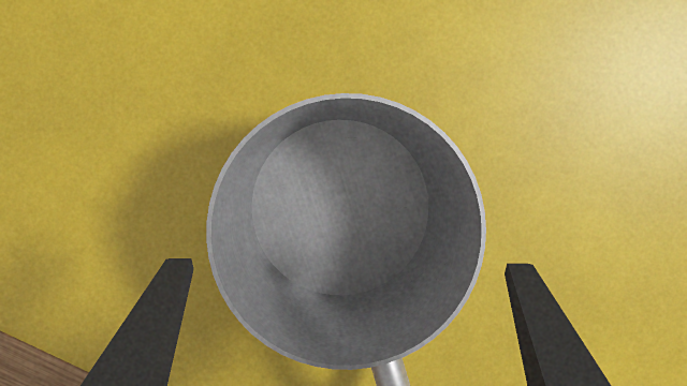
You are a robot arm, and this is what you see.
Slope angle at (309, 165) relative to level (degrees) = 0
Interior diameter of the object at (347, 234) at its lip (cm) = 7.6
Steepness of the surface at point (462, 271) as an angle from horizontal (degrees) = 87
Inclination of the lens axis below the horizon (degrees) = 84
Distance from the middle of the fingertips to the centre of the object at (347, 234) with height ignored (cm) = 0.4
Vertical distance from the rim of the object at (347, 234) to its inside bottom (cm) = 5.8
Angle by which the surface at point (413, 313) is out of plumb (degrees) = 4
